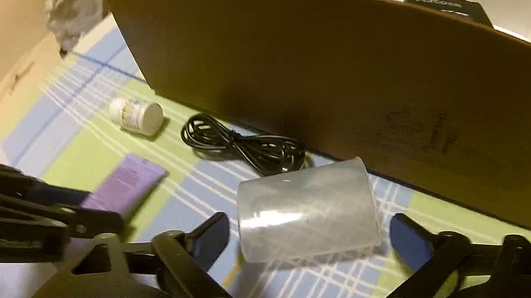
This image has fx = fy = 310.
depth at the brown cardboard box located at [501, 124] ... 11 cm
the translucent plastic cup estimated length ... 7 cm
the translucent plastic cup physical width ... 5 cm
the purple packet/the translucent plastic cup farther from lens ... the purple packet
